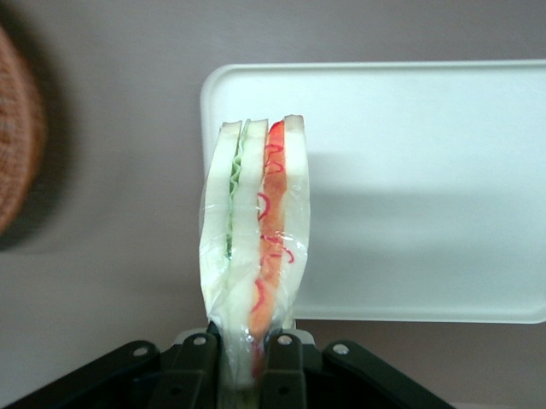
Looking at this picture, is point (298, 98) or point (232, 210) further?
point (298, 98)

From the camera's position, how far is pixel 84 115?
335 millimetres

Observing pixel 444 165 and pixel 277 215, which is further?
pixel 444 165

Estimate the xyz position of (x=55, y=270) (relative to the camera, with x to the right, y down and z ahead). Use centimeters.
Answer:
(-25.8, 7.2, 38.5)

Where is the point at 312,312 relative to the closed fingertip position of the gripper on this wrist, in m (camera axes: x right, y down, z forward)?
(0.055, 0.065, 0.213)

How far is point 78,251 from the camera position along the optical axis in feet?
1.236

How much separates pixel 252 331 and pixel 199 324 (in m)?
0.299

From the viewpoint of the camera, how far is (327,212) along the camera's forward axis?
34.7 cm

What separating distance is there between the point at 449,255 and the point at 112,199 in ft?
1.205

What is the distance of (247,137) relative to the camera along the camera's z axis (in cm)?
17.6

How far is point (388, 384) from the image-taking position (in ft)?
0.303

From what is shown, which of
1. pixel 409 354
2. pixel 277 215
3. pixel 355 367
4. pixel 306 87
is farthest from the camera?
pixel 409 354

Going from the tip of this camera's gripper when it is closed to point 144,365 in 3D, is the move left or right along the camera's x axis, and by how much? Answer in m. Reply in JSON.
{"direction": "left", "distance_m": 0.030}

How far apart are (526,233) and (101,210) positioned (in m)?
0.452

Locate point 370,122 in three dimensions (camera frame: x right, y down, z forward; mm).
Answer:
(93, -84, 321)

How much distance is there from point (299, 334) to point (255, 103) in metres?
0.248

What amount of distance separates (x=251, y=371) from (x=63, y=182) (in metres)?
0.335

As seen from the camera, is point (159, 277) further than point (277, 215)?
Yes

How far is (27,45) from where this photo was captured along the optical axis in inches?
12.59

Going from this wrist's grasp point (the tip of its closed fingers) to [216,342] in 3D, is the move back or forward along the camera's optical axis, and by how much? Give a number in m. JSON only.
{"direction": "back", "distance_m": 0.045}

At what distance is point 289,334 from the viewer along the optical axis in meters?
0.121

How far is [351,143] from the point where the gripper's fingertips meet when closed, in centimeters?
21.9

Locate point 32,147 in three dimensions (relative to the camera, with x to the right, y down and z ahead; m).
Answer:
(-0.215, -0.054, 0.291)

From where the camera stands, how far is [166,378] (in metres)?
0.090

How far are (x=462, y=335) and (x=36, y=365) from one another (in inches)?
20.73

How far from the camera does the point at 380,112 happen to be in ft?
1.044

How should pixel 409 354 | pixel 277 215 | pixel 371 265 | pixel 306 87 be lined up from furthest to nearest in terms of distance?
pixel 409 354 → pixel 371 265 → pixel 306 87 → pixel 277 215
